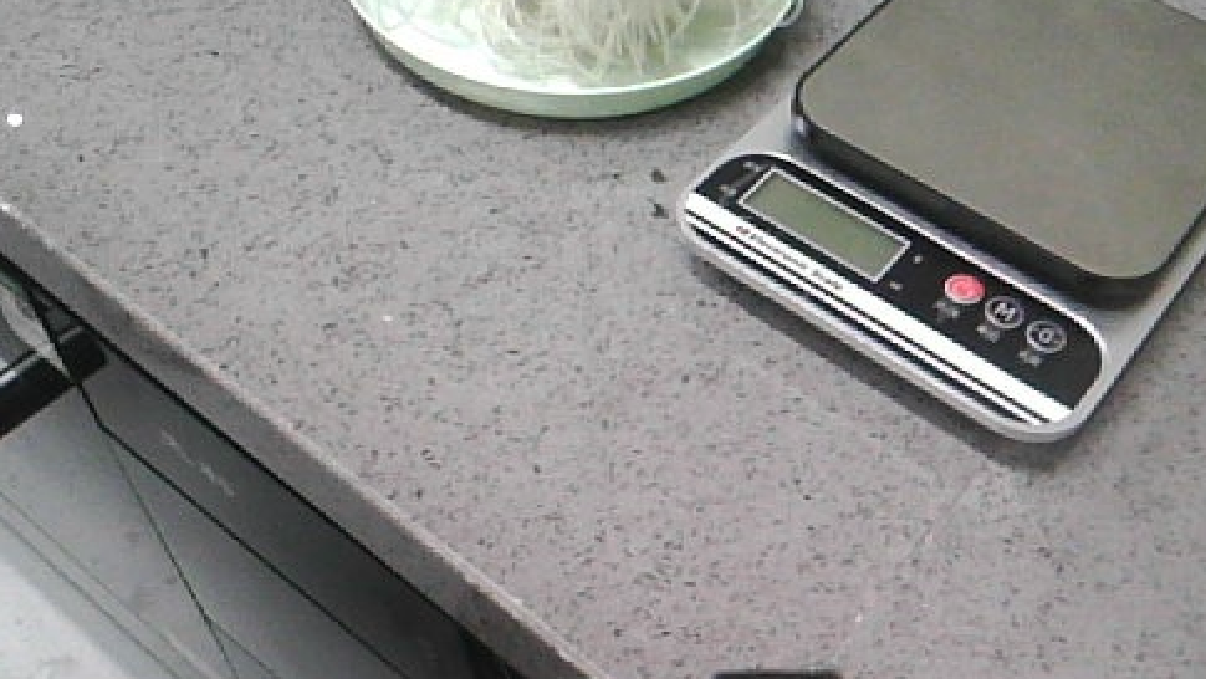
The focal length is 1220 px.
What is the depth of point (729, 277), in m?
0.413
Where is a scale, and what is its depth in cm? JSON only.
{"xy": [990, 187], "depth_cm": 39.4}
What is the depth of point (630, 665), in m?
0.330
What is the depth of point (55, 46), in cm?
45.9
